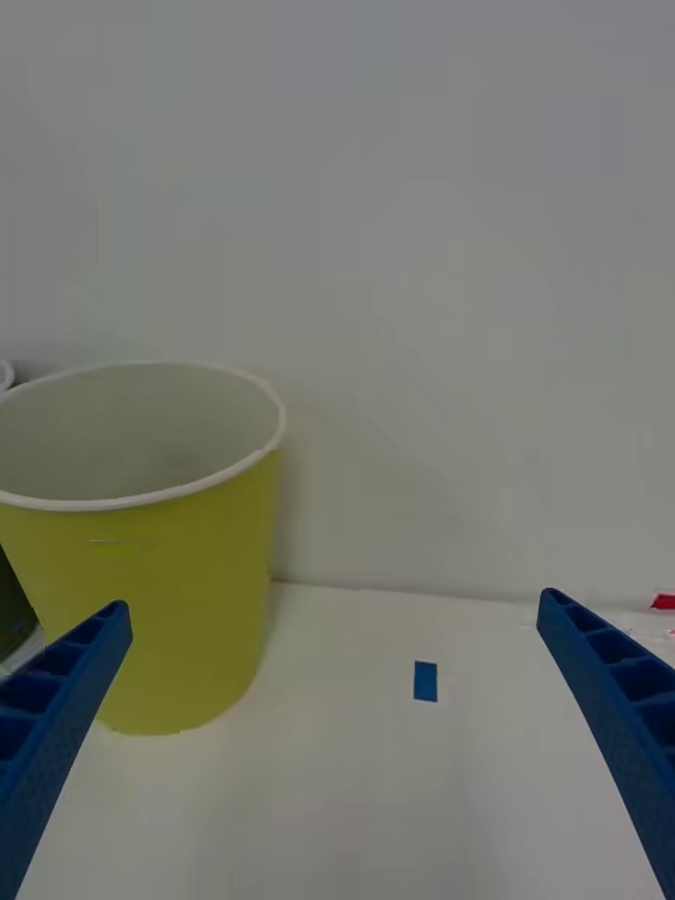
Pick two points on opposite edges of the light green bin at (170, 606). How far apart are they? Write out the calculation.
True span ~ 28.3 cm
Edges: (143, 363), (143, 734)
Span in pixels = 734 - 363 = 371 px
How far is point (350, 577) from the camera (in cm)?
56.0
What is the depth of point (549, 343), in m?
0.418
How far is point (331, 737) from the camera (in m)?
0.416
